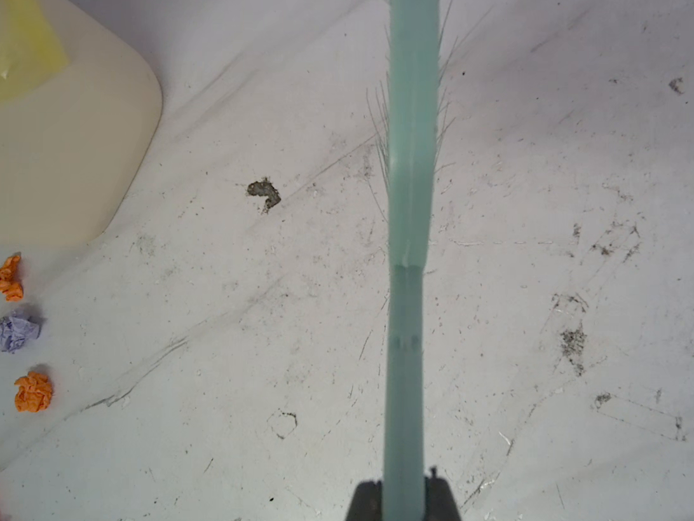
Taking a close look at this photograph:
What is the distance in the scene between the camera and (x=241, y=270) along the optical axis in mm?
360

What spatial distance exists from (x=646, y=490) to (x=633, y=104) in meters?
0.23

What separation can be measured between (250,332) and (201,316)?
0.05 m

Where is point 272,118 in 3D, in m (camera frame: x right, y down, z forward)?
(-0.059, -0.110, 0.364)

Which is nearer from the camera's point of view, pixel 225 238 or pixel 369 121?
pixel 369 121

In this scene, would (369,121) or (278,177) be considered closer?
(369,121)

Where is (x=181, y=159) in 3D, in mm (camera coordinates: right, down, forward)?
(-142, -83, 394)

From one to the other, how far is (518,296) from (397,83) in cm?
22.6

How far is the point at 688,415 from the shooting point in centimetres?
23.3

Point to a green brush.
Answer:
[414, 152]

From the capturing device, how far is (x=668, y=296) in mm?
243

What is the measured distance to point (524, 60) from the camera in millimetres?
290

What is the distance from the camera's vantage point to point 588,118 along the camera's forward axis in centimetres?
27.0

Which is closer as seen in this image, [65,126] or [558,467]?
[558,467]

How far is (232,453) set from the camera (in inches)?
13.61

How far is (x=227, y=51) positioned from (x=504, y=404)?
13.85 inches

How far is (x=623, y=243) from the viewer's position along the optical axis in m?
0.26

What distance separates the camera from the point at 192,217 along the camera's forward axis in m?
0.38
